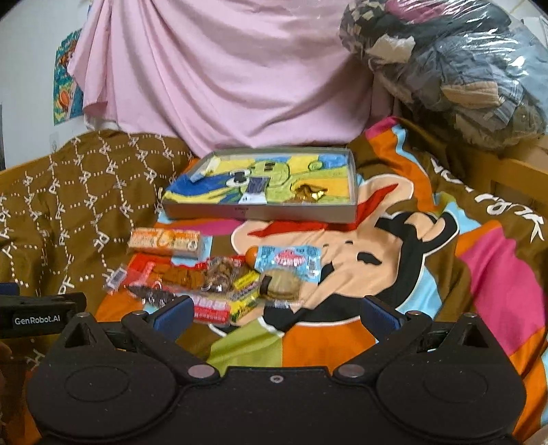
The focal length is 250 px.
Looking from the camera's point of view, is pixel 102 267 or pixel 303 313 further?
pixel 102 267

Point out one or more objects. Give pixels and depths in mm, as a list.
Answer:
- long orange biscuit pack (165, 242): 360 mm
- round brown cake (282, 290): 281 mm
- bright cartoon blanket (411, 257): 260 mm
- shallow grey tray (260, 212): 410 mm
- light blue packet (289, 262): 347 mm

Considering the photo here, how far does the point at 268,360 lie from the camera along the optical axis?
209 millimetres

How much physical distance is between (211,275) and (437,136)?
0.53 m

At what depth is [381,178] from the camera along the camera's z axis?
0.43 meters

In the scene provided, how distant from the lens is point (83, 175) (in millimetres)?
426

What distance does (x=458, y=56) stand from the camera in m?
0.28

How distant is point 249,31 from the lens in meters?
0.53

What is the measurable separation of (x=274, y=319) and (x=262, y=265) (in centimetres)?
10.7

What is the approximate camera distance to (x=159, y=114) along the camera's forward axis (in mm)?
603

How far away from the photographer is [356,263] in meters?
0.30

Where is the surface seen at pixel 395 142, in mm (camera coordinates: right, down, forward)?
(250, -199, 477)

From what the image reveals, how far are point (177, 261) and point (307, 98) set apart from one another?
0.52 meters

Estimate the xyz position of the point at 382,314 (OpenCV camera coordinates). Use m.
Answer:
(0.045, 0.033, 0.100)

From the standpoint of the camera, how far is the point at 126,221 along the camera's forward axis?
39.9 cm

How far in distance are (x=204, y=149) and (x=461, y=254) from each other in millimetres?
629

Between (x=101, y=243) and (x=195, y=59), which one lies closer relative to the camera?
(x=101, y=243)

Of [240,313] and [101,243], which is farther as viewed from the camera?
[101,243]
